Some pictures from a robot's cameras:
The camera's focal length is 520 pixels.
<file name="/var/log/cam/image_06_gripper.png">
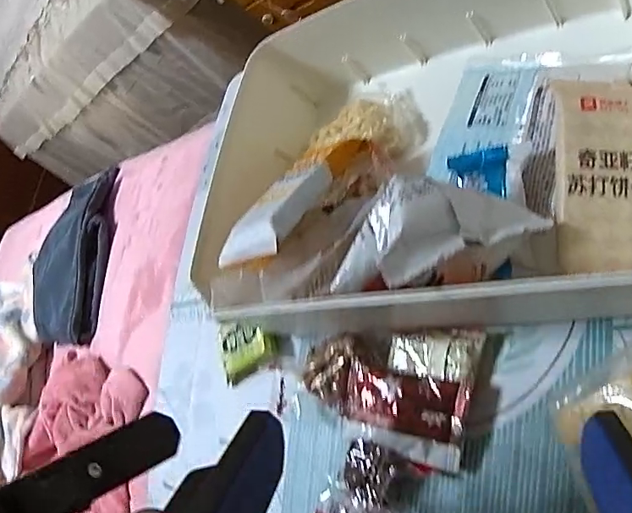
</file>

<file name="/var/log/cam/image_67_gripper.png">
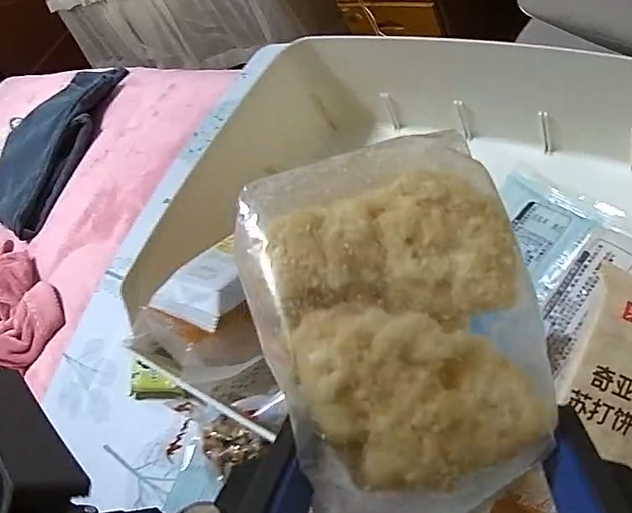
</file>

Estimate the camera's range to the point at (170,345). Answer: 27.1 cm
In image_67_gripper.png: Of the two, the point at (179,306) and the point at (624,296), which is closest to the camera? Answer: the point at (624,296)
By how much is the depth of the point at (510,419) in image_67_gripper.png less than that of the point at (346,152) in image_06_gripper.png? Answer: 26.2 cm
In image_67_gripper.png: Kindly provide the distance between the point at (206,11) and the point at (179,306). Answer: 156.1 cm
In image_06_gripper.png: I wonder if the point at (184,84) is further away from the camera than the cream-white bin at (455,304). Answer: yes
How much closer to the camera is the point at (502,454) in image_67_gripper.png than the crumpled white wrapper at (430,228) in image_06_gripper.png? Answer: 13.4 cm
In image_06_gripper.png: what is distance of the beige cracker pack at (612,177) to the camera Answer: 23.3 cm
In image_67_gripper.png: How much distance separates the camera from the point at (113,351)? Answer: 42.2 cm
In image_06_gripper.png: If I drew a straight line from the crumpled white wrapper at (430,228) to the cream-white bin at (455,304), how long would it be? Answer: 3.8 cm
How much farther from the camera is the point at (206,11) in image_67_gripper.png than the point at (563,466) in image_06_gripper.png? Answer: 130.9 cm
